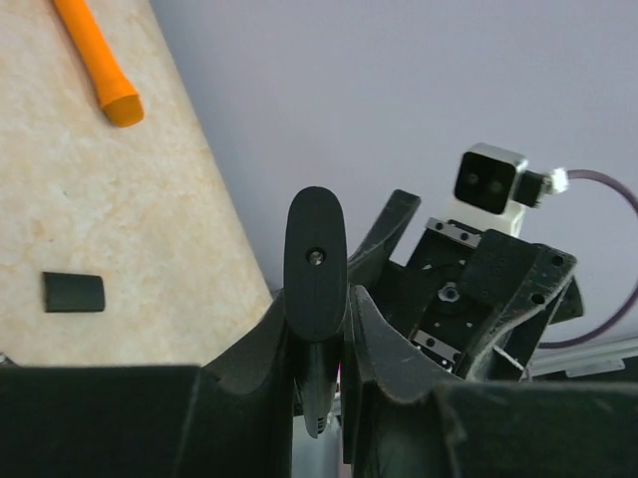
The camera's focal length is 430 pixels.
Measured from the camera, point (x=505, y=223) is 30.7cm away.
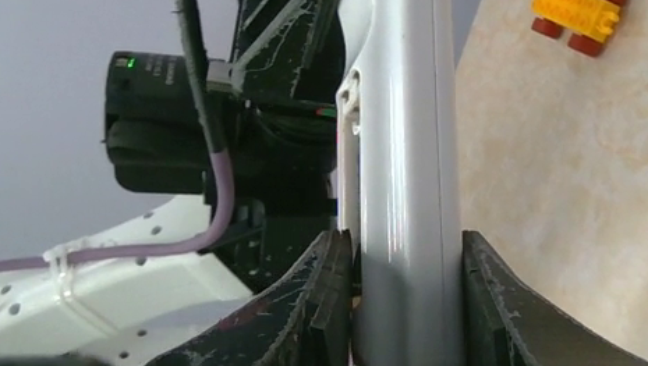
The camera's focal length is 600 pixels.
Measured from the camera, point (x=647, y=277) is 39.6cm away.
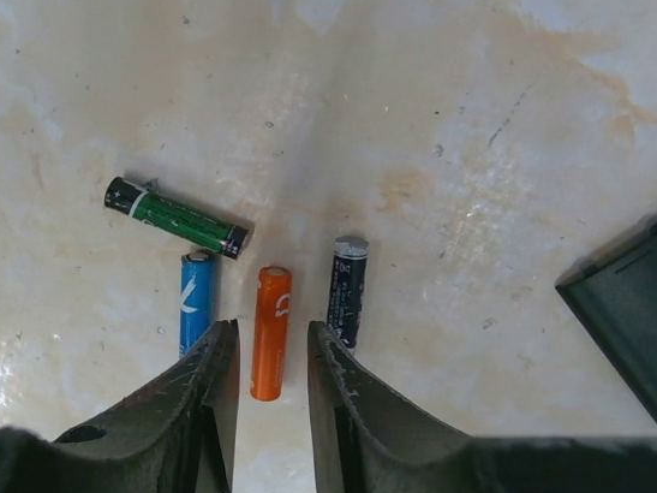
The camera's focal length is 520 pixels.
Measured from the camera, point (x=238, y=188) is 15.3cm away.
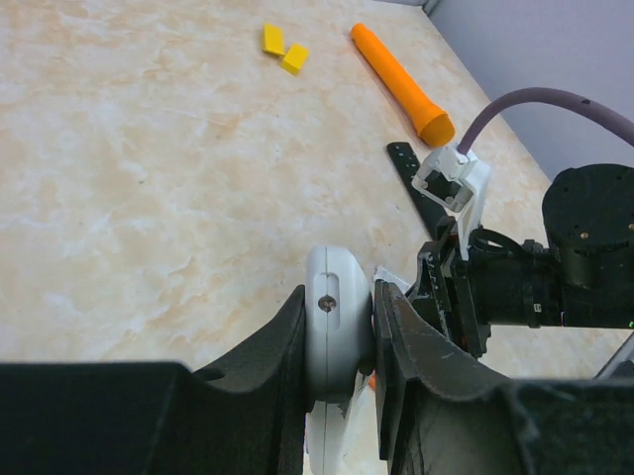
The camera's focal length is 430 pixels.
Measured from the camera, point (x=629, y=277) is 22.4cm away.
